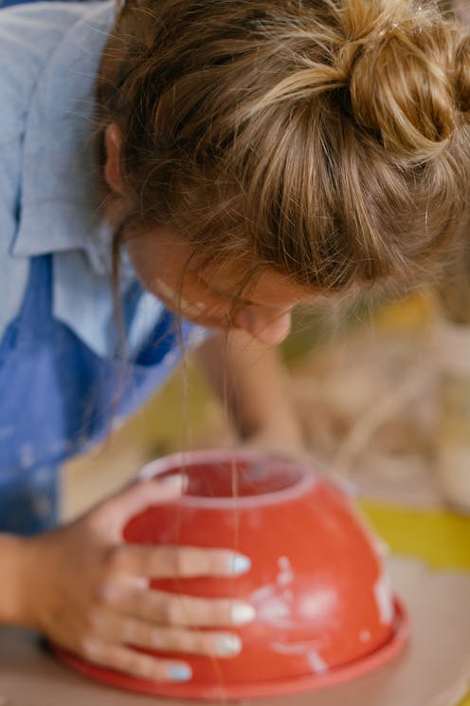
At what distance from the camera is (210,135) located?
630mm

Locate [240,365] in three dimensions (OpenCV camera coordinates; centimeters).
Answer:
(1, 1, 112)

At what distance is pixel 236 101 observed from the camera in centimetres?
62

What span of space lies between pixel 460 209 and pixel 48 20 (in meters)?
0.34

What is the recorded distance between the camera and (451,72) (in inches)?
24.7

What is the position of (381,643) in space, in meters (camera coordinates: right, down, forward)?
(0.12, 0.23, 0.89)

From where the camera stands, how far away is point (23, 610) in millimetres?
841

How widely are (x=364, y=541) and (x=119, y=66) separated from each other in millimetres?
427

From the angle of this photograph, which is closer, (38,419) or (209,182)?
(209,182)

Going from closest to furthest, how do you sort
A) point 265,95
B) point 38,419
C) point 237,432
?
point 265,95 → point 38,419 → point 237,432

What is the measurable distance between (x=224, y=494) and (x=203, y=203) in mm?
297

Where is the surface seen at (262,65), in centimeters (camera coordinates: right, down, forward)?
(2, -16, 62)

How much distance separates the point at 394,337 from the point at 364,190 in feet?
4.19

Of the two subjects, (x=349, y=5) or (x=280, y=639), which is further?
(x=280, y=639)

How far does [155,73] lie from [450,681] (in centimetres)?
49

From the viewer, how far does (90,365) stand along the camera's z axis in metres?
0.93

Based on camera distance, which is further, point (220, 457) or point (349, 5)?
point (220, 457)

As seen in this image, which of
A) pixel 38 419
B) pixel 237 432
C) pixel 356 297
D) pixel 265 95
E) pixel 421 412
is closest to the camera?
pixel 265 95

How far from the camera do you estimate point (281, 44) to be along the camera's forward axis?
24.6 inches

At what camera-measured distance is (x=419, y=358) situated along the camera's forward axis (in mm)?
1665

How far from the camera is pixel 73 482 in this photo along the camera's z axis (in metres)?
2.02

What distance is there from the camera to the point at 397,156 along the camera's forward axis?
630 millimetres

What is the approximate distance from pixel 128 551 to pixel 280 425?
357mm
